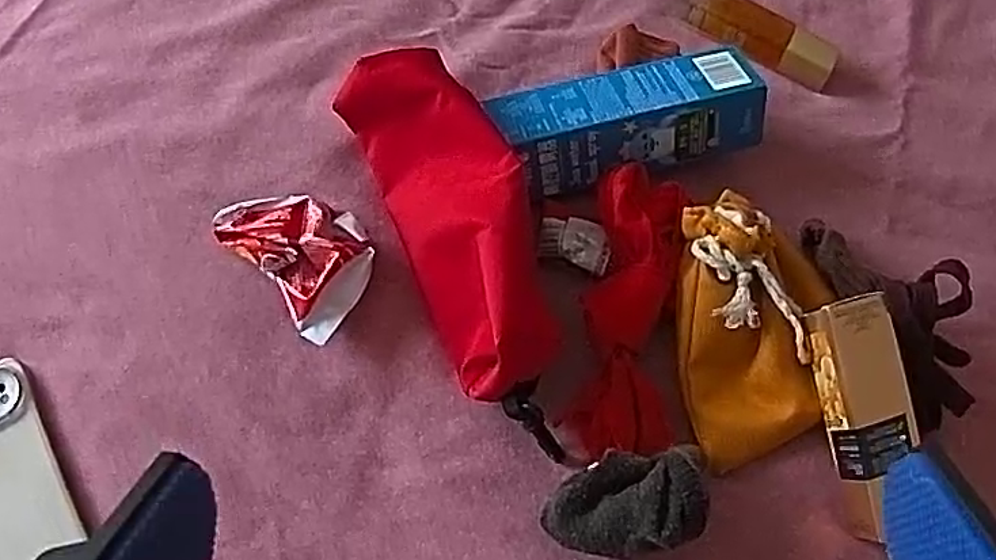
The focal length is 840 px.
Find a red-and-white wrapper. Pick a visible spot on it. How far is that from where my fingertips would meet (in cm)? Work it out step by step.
Where the fingertips would meet: pixel (548, 445), depth ≈ 13.1 cm
Red-and-white wrapper: pixel (315, 254), depth ≈ 42.5 cm
Forward = object depth - fingertip depth = 42.5 - 13.1 = 29.4 cm
Right of the fingertips ≈ -12.2 cm
Down from the fingertips ≈ -2.1 cm
Distance = sqrt(forward^2 + right^2 + down^2) = sqrt(29.4^2 + (-12.2)^2 + (-2.1)^2) = 31.9 cm
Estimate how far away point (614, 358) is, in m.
0.418
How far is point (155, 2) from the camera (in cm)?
52.8
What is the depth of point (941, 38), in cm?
58.7
